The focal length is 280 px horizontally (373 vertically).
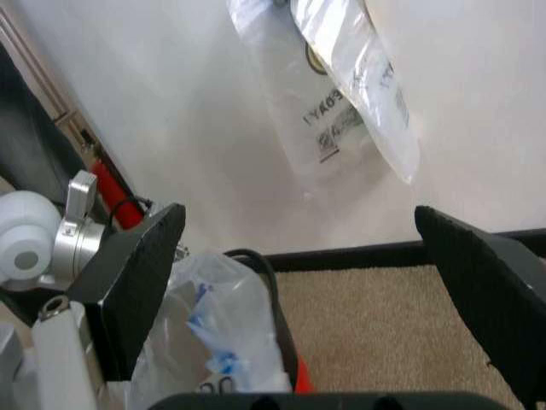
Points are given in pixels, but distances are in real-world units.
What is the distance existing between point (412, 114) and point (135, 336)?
1.609 feet

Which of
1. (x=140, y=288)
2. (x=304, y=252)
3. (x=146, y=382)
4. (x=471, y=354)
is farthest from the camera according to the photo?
(x=304, y=252)

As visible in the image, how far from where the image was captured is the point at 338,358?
565 millimetres

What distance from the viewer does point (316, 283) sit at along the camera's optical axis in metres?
0.712

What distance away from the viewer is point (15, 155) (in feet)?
2.222

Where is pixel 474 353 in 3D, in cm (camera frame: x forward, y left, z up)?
(44.7, -33.7, -17.8)

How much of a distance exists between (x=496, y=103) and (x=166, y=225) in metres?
0.500

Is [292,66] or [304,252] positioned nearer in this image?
[292,66]

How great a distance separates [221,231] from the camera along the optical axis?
83.4 cm

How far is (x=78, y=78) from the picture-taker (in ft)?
2.469

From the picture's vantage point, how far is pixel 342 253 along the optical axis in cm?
66.8

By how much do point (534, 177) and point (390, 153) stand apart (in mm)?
240

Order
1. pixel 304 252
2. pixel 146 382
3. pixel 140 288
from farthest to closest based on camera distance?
pixel 304 252 → pixel 146 382 → pixel 140 288

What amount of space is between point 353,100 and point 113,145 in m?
0.751

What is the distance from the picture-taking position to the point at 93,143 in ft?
2.950

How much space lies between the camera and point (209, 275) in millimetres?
325

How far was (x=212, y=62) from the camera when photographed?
56.5 centimetres

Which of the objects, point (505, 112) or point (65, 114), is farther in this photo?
point (65, 114)

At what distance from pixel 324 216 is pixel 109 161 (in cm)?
71.2

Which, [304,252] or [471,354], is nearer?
[471,354]

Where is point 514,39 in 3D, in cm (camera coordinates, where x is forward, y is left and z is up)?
(36.4, -32.8, 17.0)

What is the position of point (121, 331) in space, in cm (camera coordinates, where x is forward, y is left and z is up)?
(7.4, 4.0, -2.5)

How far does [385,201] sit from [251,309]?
0.378 meters
